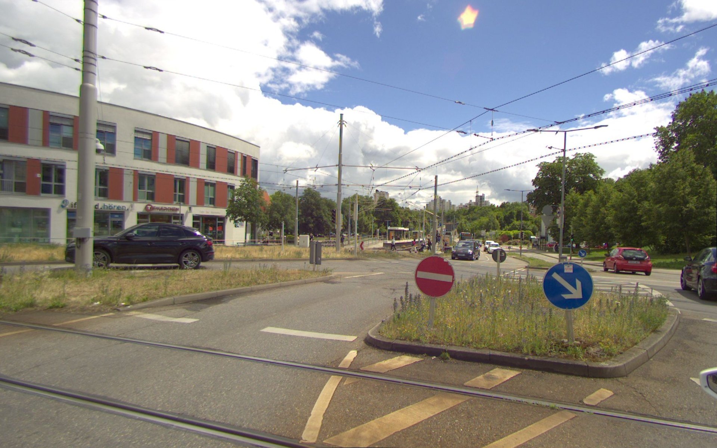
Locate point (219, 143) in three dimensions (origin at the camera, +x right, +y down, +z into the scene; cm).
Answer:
(-1686, -958, 4380)

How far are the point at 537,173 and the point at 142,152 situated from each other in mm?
69224

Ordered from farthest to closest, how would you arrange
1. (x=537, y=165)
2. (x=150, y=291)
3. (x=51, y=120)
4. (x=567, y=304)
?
(x=537, y=165)
(x=51, y=120)
(x=150, y=291)
(x=567, y=304)

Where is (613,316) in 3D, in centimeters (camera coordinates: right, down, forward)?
(410, 140, 598)

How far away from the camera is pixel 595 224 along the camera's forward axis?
4641cm

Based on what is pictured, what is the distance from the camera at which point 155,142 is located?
122ft

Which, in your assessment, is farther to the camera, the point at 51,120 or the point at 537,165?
the point at 537,165

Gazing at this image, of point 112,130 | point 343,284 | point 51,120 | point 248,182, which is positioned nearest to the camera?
point 343,284

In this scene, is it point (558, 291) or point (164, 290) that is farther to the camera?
point (164, 290)

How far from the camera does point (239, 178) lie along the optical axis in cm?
4715

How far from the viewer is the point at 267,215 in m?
51.7

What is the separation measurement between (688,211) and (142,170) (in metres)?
47.9

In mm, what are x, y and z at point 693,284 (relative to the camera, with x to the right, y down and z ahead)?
(9282, 1560, 10268)

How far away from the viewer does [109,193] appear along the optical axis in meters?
34.2

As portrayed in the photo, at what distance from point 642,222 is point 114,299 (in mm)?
44835

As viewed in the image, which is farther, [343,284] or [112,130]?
[112,130]

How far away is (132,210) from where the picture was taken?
35359 millimetres

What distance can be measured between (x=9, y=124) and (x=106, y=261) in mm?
27848

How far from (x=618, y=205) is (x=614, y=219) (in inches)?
75.7

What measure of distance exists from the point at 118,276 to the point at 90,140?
365 centimetres

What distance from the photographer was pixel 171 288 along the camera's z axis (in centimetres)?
873

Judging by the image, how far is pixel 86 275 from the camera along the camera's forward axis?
9.20m

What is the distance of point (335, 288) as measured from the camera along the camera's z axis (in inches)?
418
